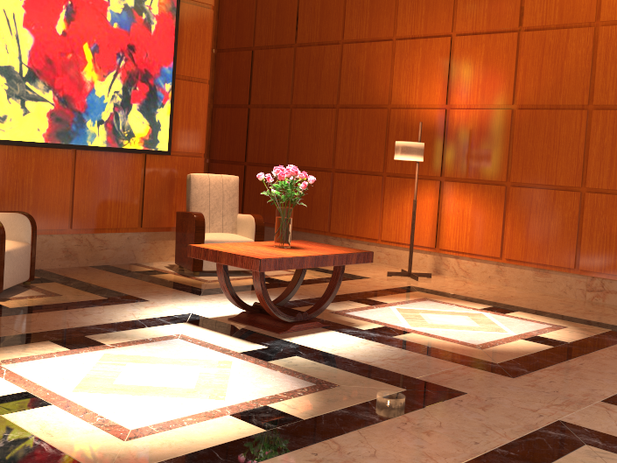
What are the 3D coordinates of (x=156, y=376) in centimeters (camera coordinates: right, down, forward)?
(-79, 75, 404)

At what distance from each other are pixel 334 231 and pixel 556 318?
367 cm

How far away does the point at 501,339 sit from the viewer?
5.57 metres

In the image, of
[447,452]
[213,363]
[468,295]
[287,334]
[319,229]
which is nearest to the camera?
[447,452]

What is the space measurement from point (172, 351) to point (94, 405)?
3.48ft

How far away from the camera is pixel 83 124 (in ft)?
23.6

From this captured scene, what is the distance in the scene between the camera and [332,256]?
5.37 meters

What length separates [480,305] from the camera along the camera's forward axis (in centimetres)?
693

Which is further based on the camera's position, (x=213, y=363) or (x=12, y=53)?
(x=12, y=53)

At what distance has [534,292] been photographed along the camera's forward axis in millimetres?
7884

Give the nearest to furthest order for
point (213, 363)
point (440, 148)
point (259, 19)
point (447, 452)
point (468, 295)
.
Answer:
point (447, 452) → point (213, 363) → point (468, 295) → point (440, 148) → point (259, 19)

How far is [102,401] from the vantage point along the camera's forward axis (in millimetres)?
3590

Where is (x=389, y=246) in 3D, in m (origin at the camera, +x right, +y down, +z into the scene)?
(0.95, 0.17, 9.22)

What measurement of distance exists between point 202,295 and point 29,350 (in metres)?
2.18

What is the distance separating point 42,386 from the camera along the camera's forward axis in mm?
3742

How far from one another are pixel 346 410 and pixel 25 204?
14.3ft

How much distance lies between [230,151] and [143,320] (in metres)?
5.93

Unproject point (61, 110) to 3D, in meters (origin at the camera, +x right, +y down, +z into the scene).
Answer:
(-2.26, -1.10, 7.00)

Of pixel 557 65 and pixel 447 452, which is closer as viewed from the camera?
pixel 447 452

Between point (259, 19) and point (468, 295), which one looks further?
point (259, 19)

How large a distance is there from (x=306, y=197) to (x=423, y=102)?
2077 millimetres

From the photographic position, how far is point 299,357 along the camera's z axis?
4643 millimetres

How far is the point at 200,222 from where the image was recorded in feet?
24.1
